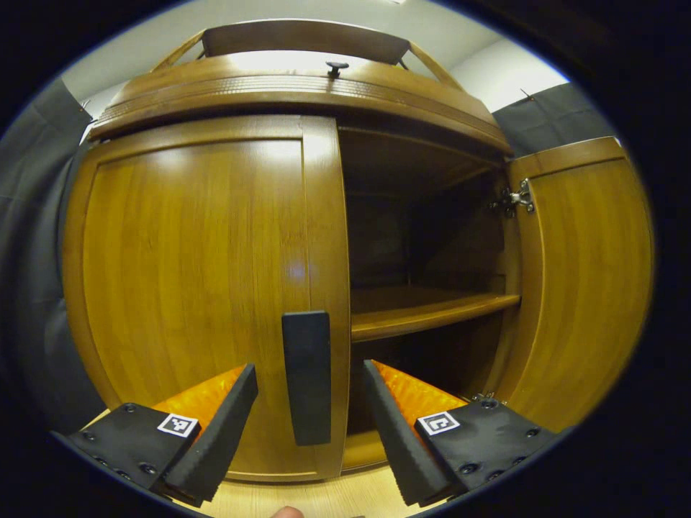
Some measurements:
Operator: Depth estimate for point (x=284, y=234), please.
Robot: It's roughly 170 millimeters from the lens.
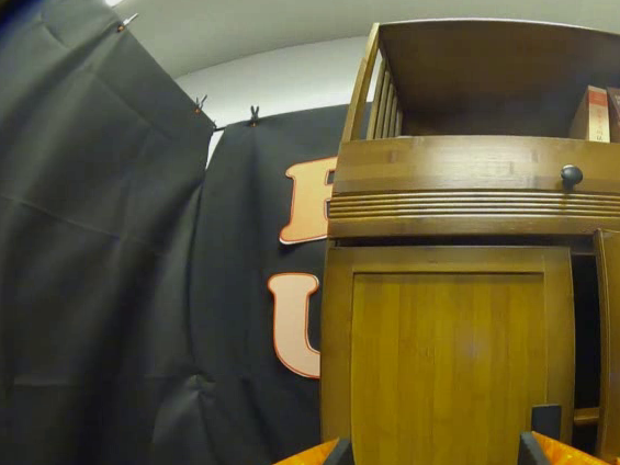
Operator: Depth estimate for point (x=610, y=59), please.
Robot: It's roughly 481 millimeters from the lens.
